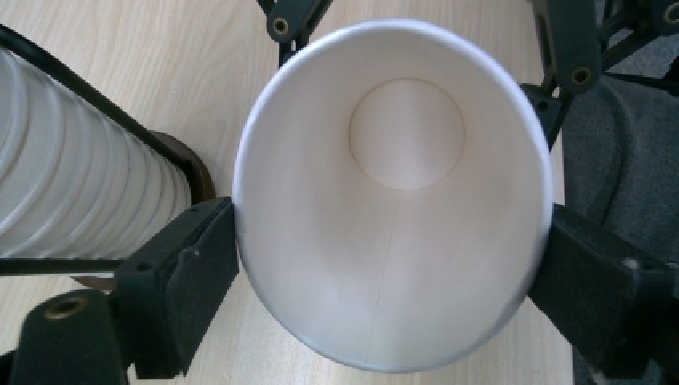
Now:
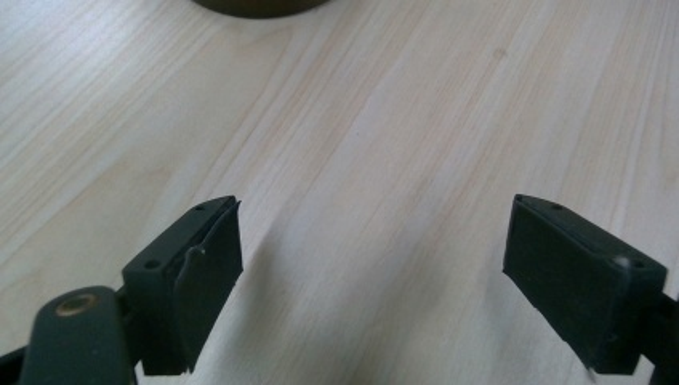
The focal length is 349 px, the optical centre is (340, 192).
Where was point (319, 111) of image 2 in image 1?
[213, 341]
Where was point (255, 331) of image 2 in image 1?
out of view
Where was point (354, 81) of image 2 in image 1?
[229, 308]
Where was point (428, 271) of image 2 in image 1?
out of view
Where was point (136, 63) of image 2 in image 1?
hidden
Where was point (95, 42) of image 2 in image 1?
hidden
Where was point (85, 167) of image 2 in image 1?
out of view
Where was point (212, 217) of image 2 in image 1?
on the gripper
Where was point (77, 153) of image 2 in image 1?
out of view
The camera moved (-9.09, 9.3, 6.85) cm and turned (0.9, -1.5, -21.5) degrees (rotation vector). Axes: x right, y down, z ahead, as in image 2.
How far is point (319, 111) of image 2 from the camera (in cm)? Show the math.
In image 1: (213, 341)
Lens distortion: small
Corrected for the turn = (213, 341) rotated by (-0.9, 1.5, 21.5) degrees = (176, 291)
Disparity in y = 291 - 111 = 180 px
Pixels from centre = 291 - 192 = 99 px
Depth = (focal length * move down - pixels from centre * move ahead) / disparity = (349 * 9.3 - 99 * 6.85) / 180 = (3245.7 - 678.15) / 180 = 2567.55 / 180 = 14.3 cm
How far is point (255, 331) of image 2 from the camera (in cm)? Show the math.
In image 1: out of view, so can't triangulate
Estimated depth ~ 11.6 cm
